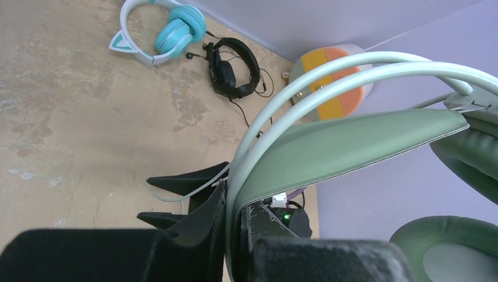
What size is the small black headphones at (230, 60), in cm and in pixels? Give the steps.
Actual size ≈ 17.5 cm
Edges: (223, 38), (243, 97)
Size in pixels = √((243 − 223)² + (97 − 38)²) = 62 px
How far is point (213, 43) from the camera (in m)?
0.654
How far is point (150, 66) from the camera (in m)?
0.557
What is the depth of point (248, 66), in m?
0.770
